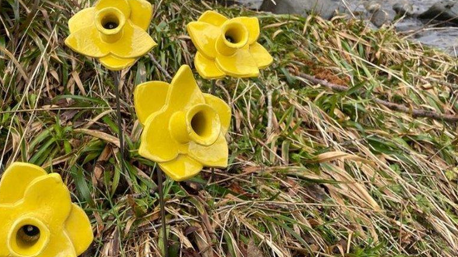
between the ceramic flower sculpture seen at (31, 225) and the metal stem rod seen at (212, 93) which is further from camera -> Farther: the metal stem rod
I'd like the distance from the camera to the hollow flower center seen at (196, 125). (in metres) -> Looks like 0.569 m.
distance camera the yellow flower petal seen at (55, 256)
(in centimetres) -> Estimated at 53.5 cm.
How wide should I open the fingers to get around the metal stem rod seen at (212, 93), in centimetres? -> It's about 0.5 cm across.
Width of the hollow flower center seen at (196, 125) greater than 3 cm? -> Yes.
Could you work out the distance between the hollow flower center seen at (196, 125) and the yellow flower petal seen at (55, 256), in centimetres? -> Around 18.4 cm.
